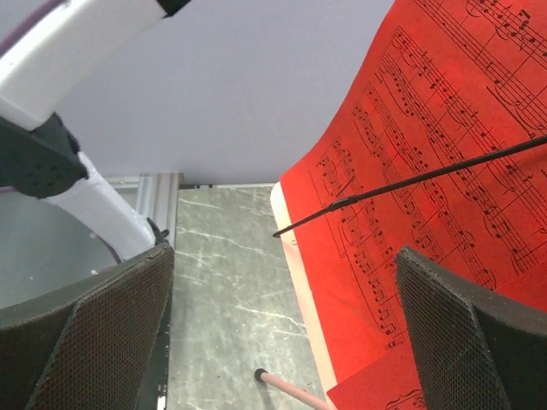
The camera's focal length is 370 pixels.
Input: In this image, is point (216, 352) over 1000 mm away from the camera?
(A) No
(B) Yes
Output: (A) No
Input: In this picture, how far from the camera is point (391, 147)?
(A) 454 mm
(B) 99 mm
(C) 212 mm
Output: (C) 212 mm
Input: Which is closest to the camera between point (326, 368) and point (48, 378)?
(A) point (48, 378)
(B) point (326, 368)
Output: (A) point (48, 378)
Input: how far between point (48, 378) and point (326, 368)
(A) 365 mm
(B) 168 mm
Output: (B) 168 mm
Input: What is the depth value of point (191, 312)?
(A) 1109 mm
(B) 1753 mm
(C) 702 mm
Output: (C) 702 mm
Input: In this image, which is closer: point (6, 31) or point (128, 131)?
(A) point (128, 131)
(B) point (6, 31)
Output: (B) point (6, 31)
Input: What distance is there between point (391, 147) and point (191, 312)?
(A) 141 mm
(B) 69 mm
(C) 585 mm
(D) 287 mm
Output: (C) 585 mm
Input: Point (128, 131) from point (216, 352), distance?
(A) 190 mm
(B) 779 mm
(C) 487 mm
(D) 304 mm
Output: (C) 487 mm
